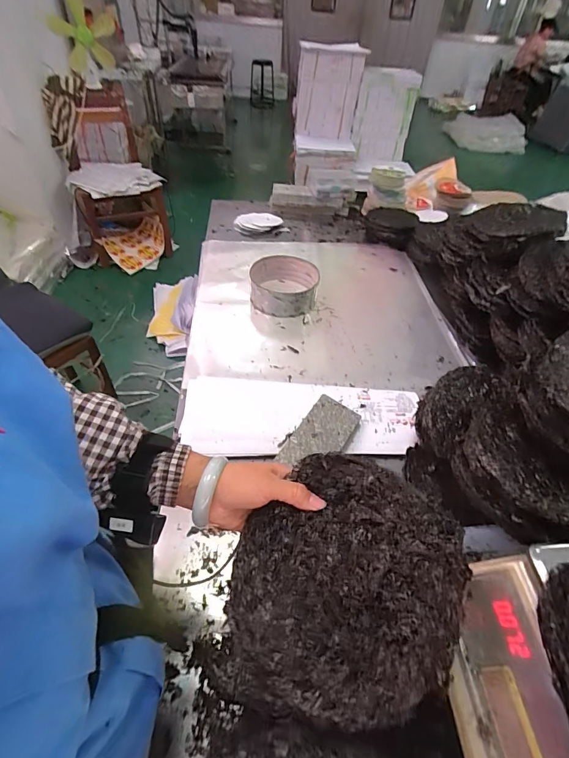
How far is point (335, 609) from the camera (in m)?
0.327
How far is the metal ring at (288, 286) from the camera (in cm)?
112.7
